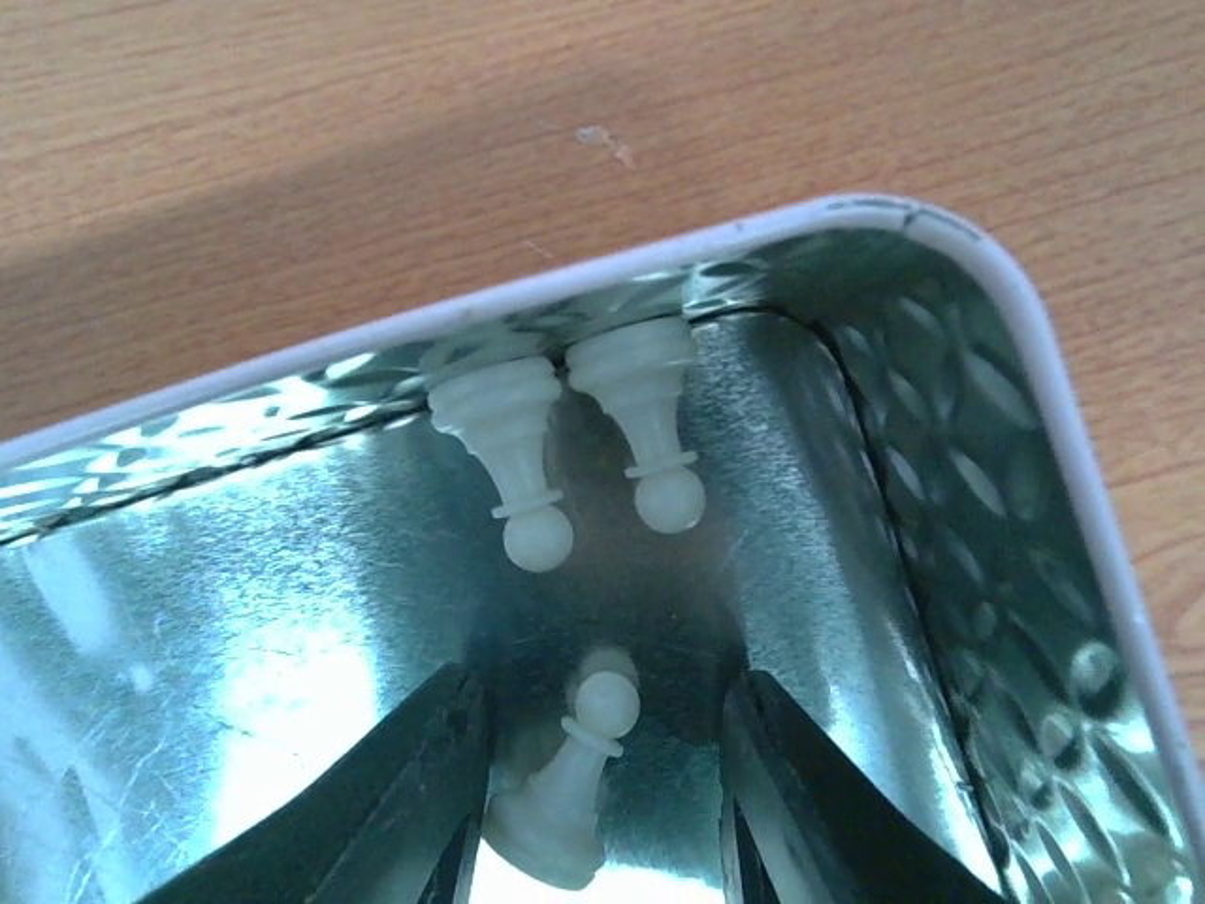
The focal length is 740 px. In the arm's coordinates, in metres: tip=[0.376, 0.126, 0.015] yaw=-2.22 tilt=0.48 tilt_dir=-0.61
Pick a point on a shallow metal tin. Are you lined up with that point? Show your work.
Shallow metal tin: pixel (249, 550)
Where the gripper would land: (612, 699)
Gap right in the image ≈ -0.049 m
Gap up in the image ≈ 0.020 m
Image right, in the arm's axes = (cos(yaw), sin(yaw)) = (cos(-2.22), sin(-2.22)) = (-0.605, -0.797)
Image up, in the arm's axes = (-sin(yaw), cos(yaw)) = (0.797, -0.605)
Move = gap right · image right + gap up · image up = -0.049 · (-0.605, -0.797) + 0.020 · (0.797, -0.605) = (0.046, 0.027) m
Target = tip + move = (0.376, 0.126) + (0.046, 0.027) = (0.422, 0.153) m
Length of the move = √(0.046² + 0.027²) = 0.053 m
Lined up (within 0.02 m)? 0.053 ≥ 0.02, so no
